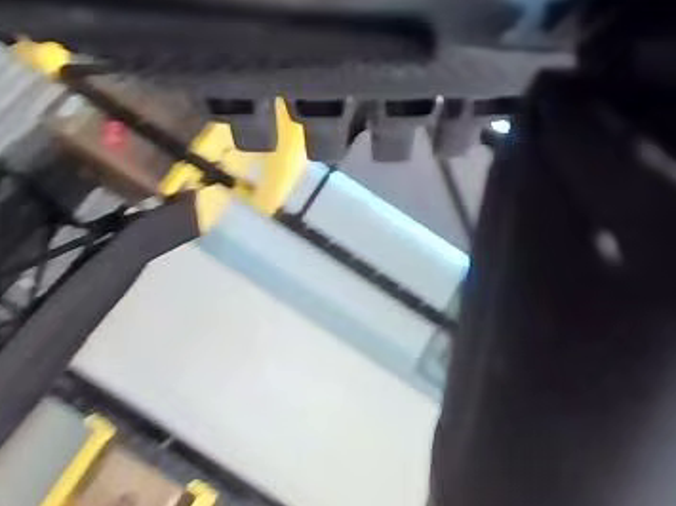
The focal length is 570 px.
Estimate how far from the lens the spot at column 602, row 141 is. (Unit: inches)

1.8 in.

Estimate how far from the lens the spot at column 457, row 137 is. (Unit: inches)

4.2 in.

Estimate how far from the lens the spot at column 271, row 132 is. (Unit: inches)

4.3 in.

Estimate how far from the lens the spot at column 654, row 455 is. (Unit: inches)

1.9 in.

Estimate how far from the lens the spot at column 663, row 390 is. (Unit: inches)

1.8 in.

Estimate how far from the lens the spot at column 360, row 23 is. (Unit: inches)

2.3 in.

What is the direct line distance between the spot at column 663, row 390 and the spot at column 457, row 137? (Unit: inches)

2.7 in.

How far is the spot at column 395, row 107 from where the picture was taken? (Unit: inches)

3.9 in.

